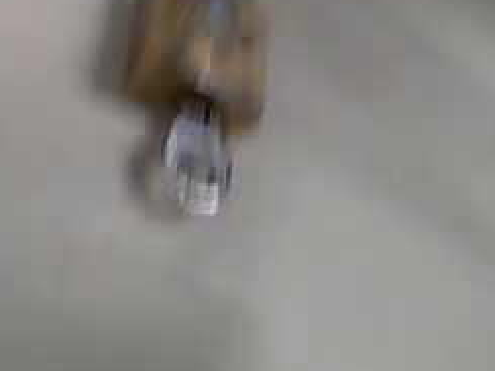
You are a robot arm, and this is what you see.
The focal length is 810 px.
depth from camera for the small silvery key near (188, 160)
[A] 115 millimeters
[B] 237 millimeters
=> A
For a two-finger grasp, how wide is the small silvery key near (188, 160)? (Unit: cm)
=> 1.0 centimeters
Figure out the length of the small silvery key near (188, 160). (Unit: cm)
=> 1.7 centimeters
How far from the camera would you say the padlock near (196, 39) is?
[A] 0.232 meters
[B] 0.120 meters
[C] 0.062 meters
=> B
